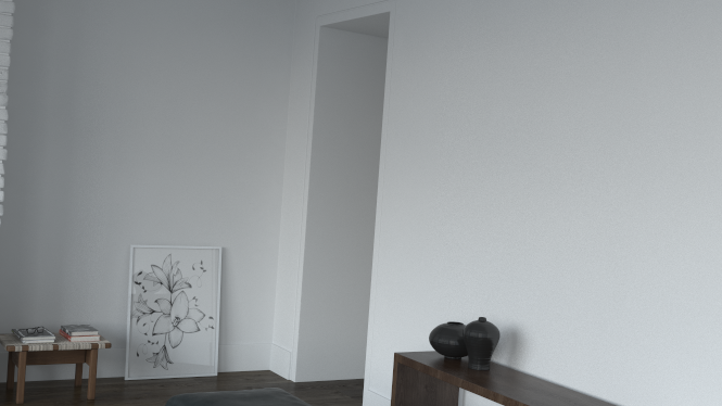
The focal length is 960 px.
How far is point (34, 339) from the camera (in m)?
5.772
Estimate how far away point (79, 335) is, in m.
5.907
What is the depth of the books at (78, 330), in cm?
592.9
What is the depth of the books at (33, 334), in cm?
577.5
